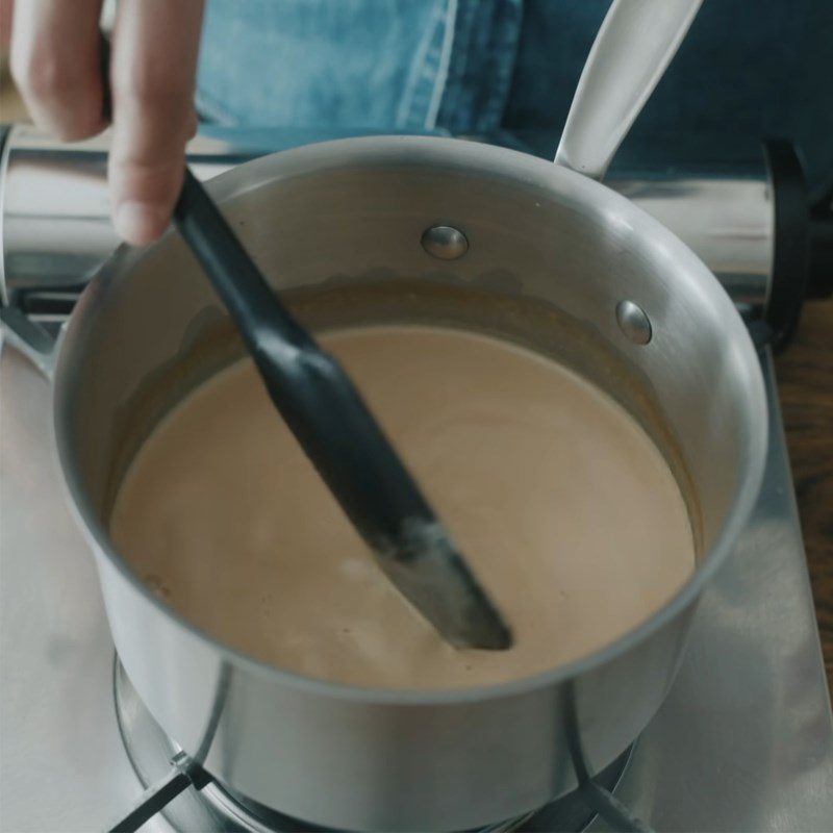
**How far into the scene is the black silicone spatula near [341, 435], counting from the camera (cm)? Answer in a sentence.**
That's 47 cm.

